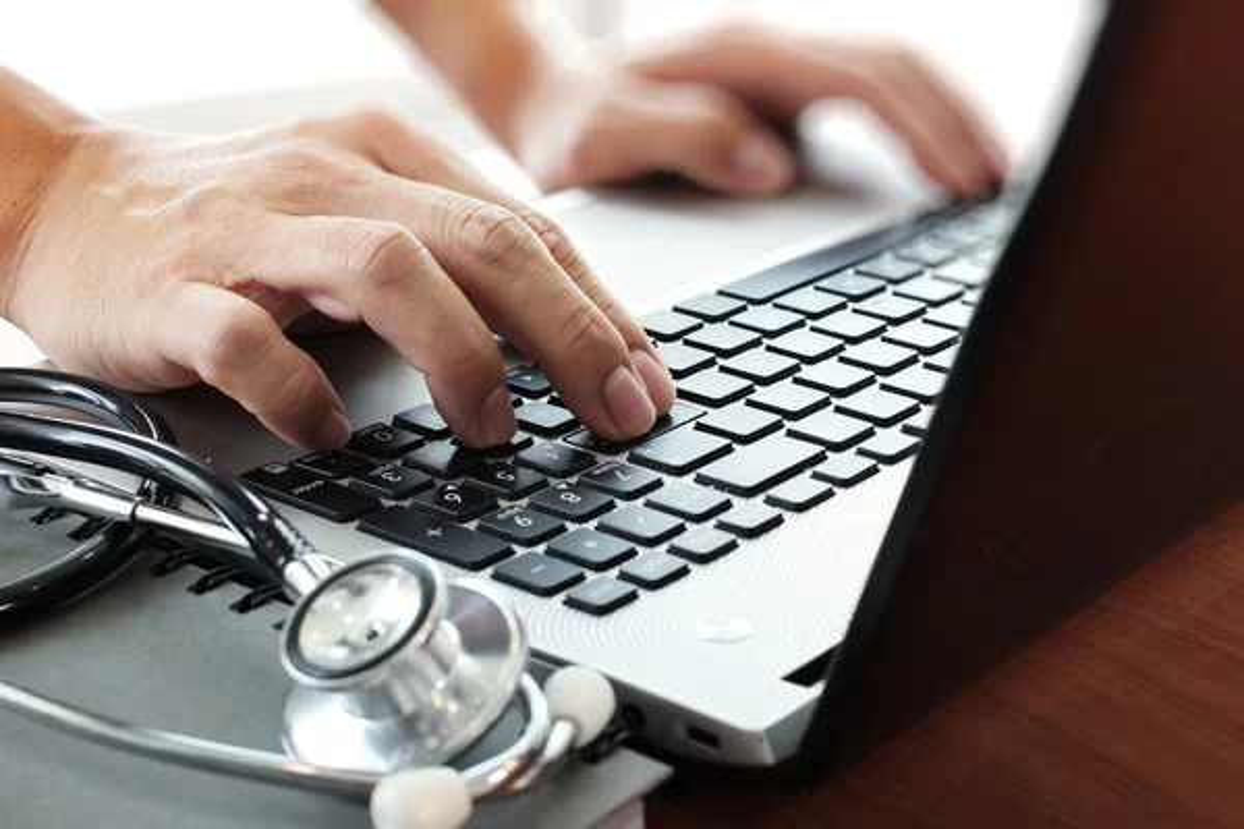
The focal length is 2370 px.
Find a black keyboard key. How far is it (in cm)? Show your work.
Pixel: (824, 262)
Endpoints: (728, 295), (936, 220)
Size in the image = sqrt((936 - 728)**2 + (295 - 220)**2) = 221 px
Real size ~ 7.7 cm
Depth = focal length * real size / size in the image = 2370 * 7.7 / 221 = 82.6 cm
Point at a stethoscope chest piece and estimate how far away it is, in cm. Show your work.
Pixel: (397, 666)
Endpoints: (285, 703), (521, 626)
Size in the image = sqrt((521 - 285)**2 + (703 - 626)**2) = 248 px
Real size ~ 5.3 cm
Depth = focal length * real size / size in the image = 2370 * 5.3 / 248 = 50.6 cm
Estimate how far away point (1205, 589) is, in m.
0.616
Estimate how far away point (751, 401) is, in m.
0.695
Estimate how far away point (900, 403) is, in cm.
68.8
